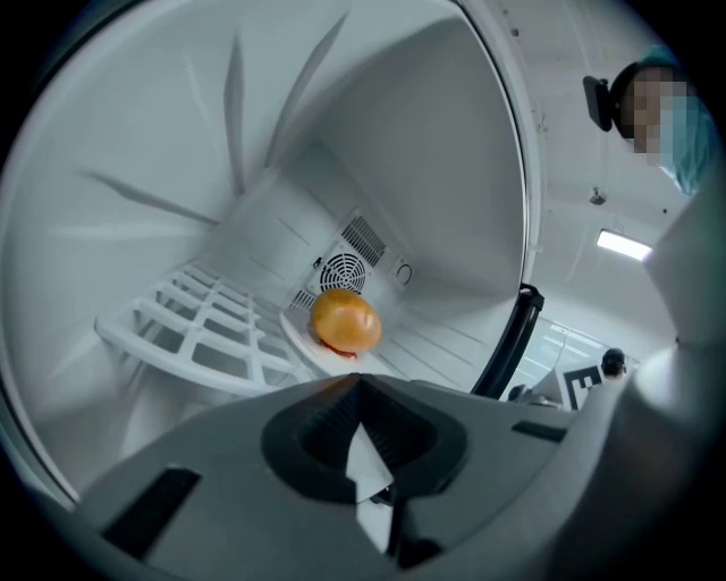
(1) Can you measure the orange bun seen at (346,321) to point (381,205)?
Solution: 20.0 centimetres.
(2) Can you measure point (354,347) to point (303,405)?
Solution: 9.9 centimetres.
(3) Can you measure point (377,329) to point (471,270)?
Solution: 21.1 centimetres.
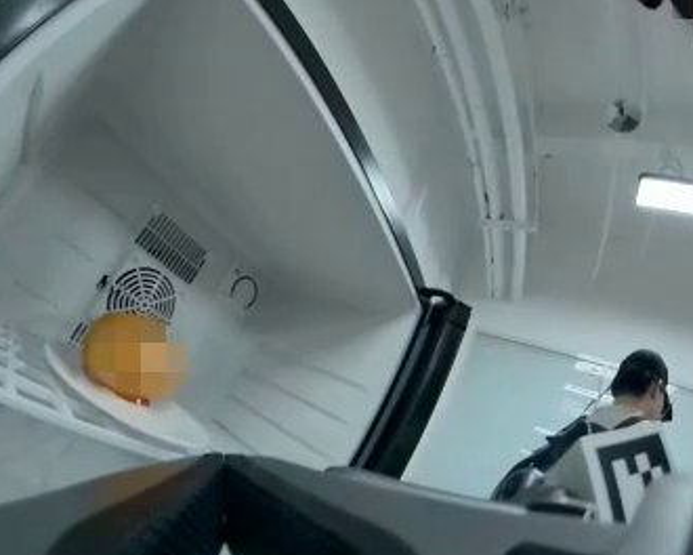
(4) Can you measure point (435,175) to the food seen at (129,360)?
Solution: 219.8 centimetres.
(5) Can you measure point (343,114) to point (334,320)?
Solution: 24.8 centimetres.
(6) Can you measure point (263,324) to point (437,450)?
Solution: 250.4 centimetres.
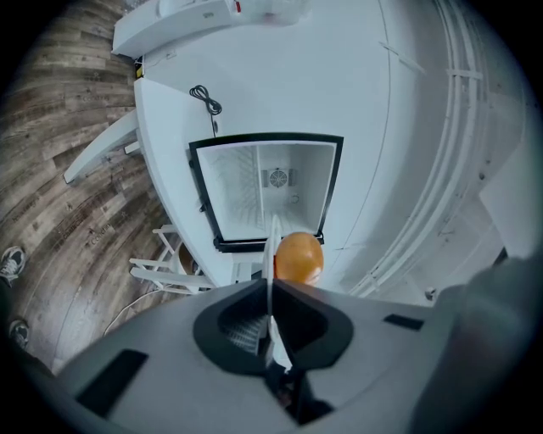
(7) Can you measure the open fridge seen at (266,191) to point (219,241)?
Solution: 32.9 centimetres.
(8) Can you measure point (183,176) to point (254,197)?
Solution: 37.3 centimetres.
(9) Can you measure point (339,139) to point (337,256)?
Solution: 197.2 centimetres.
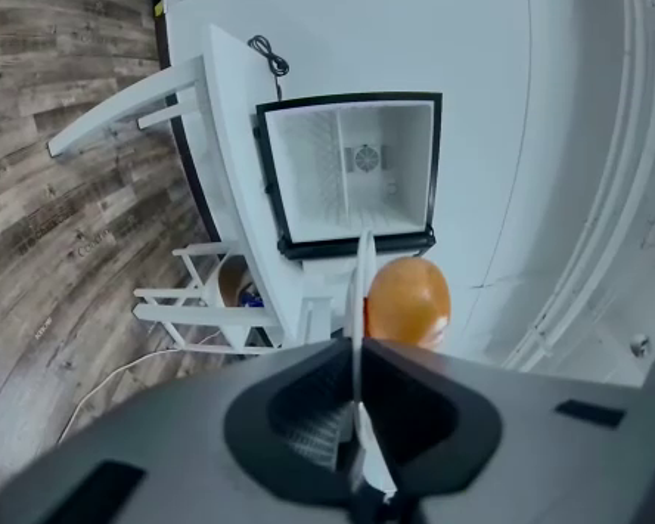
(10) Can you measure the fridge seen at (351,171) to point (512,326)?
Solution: 276.0 centimetres.
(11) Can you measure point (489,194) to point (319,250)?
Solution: 126.6 centimetres.
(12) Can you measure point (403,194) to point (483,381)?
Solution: 78.4 centimetres.
